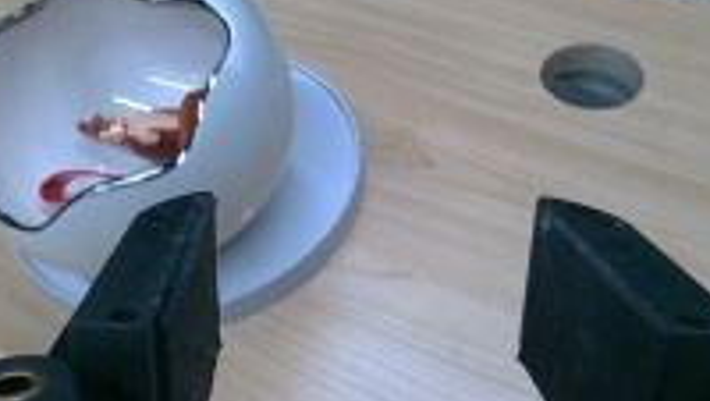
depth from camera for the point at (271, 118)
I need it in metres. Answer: I'd estimate 0.279 metres.
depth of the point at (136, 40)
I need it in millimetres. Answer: Roughly 338 millimetres from the viewpoint.
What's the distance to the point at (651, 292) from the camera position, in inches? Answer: Maybe 3.2 inches.
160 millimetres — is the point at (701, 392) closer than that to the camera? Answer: yes
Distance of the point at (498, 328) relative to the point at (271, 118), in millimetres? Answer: About 120 millimetres apart.
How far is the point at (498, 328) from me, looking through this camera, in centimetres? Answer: Somewhere near 30.5 centimetres.
